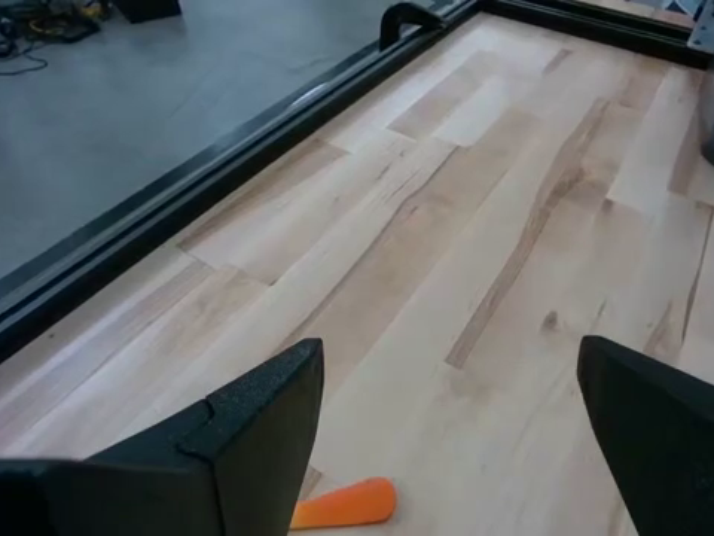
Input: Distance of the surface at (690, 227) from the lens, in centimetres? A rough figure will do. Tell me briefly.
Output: Seen from the camera, the surface at (690, 227) lies at a depth of 38 cm.
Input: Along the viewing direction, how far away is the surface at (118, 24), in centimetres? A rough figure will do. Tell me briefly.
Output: The camera sees the surface at (118, 24) at a depth of 296 cm.
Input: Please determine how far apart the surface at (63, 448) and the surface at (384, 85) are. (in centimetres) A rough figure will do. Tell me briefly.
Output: A string stretched from the surface at (63, 448) to the surface at (384, 85) would measure 44 cm.
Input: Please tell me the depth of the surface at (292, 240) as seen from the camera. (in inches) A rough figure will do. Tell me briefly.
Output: The depth of the surface at (292, 240) is 15 in.
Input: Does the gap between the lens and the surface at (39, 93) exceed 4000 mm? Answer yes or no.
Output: No.
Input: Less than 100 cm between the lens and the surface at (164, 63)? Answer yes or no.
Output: No.
